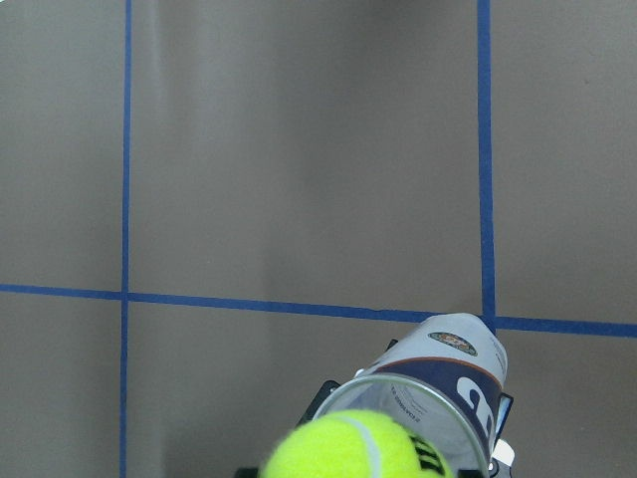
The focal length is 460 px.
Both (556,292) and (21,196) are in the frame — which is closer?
(556,292)

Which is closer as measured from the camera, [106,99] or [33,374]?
[106,99]

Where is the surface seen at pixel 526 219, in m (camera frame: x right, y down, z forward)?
(0.165, -0.014, 0.364)

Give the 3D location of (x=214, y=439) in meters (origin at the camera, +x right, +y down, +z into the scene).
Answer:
(-0.109, 0.213, 0.482)

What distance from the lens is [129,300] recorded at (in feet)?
1.753

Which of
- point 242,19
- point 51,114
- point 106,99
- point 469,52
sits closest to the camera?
point 469,52

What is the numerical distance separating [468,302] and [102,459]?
1.536 feet

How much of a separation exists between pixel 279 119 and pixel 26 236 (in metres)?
0.400

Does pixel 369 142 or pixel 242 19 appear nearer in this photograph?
pixel 369 142

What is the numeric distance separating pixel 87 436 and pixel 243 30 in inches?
19.99

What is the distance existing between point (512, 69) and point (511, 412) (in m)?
0.276

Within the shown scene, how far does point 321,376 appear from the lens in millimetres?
434

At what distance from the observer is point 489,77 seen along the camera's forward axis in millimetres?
377

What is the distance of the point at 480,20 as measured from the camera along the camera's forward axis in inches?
15.00

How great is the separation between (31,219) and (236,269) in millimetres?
329

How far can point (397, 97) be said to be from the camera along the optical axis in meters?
0.408

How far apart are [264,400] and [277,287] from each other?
4.51 inches

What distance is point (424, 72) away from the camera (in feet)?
1.310

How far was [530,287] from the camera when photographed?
36.2 centimetres

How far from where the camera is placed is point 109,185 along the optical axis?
550 millimetres

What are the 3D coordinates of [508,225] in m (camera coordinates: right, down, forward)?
(0.152, -0.009, 0.370)

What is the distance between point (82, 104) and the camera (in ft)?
1.874

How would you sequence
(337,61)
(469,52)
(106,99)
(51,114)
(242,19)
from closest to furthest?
(469,52) < (337,61) < (242,19) < (106,99) < (51,114)
